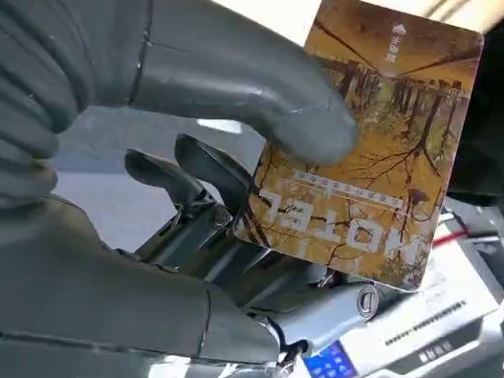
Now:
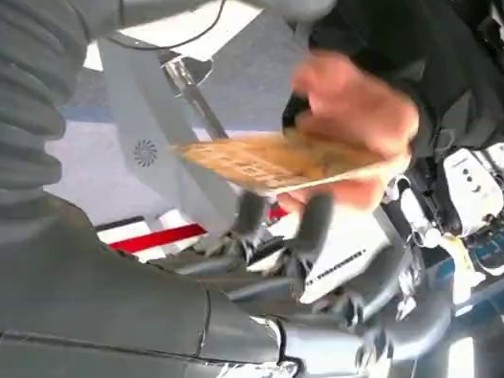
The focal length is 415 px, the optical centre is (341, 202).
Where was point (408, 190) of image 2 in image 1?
out of view
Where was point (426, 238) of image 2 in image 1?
out of view
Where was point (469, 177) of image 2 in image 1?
out of view
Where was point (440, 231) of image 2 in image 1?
out of view
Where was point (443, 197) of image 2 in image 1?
out of view
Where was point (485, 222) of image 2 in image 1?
out of view
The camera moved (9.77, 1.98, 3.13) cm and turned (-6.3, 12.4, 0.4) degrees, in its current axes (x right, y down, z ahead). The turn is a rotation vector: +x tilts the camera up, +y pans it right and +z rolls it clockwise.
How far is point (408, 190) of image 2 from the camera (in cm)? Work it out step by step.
Same point in image 1: out of view, so can't triangulate
Depth ~ 190.7 cm
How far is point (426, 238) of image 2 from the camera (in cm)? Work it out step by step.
Same point in image 1: out of view, so can't triangulate
Depth ~ 189.5 cm
